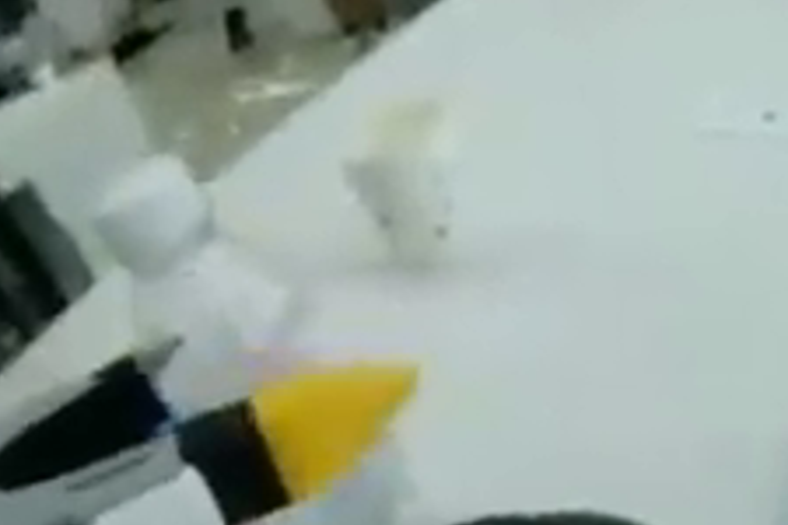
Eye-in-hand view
Operator: If the photo is rotated 90 degrees clockwise, which ends up farther left: the bottle at [208, 302] or the cup?
Robot: The bottle.
Operator: An arrow in the image starts at the cup and ends at the bottle at [208, 302]. Ignoring vertical movement, which way does it point, right or left?
Robot: Left.
Operator: Of the right or left border of the picture, which does the bottle at [208, 302] sit away from?
Robot: Right.
Operator: If the two objects were actually the same size, which would look bigger in the image, the cup or the bottle at [208, 302]?
Robot: The bottle.
